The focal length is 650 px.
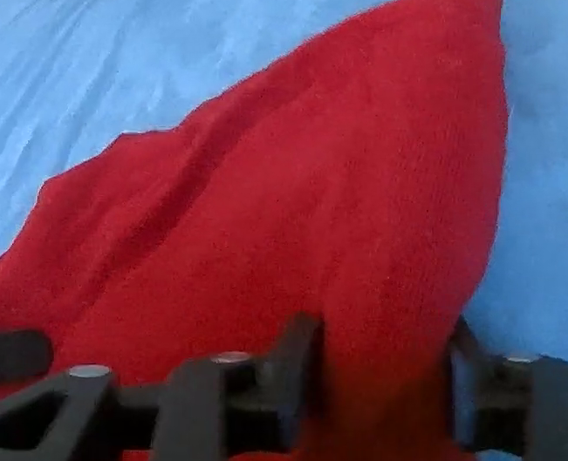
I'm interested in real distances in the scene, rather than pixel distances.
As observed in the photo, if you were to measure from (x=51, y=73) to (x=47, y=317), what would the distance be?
0.282 metres

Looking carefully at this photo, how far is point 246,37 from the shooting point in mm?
297

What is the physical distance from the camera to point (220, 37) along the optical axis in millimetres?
312

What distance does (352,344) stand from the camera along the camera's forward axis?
0.114 metres

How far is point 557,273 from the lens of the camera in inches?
6.31

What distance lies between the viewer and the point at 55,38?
0.500 meters

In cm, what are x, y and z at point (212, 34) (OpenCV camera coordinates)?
(-3.8, -10.0, 32.3)

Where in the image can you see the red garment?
(291,194)

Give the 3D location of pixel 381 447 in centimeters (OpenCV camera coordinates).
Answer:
(1.7, 3.9, 11.0)

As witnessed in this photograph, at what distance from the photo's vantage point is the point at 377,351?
11.2cm

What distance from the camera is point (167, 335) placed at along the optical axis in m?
0.174

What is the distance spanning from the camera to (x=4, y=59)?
554 mm
